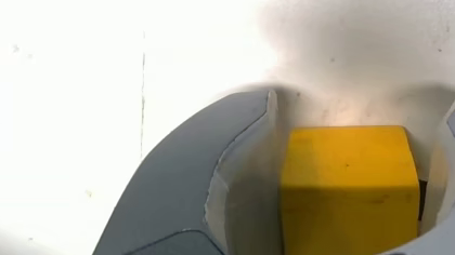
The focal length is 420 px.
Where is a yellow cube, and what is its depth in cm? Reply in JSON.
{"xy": [350, 185], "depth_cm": 12.0}
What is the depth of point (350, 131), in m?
0.149
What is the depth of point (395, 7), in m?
0.133
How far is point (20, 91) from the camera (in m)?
0.168
